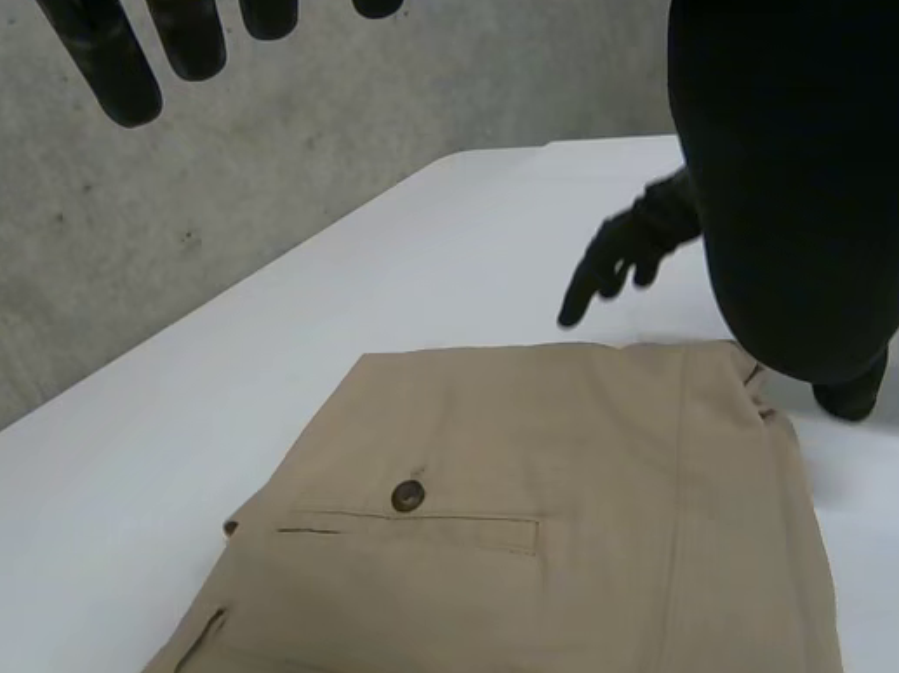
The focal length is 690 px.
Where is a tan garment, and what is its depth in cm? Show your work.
Pixel: (557, 513)
Edge pixels: (239, 514), (812, 514)
Size in the image = 812 − 239 = 573 px
Physical size ≈ 28.1 cm
Depth = focal length × physical size ÷ size in the image = 690 × 28.1 ÷ 573 = 33.8 cm
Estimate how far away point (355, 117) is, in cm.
90.6
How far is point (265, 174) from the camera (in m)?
0.815
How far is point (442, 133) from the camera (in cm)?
103.0
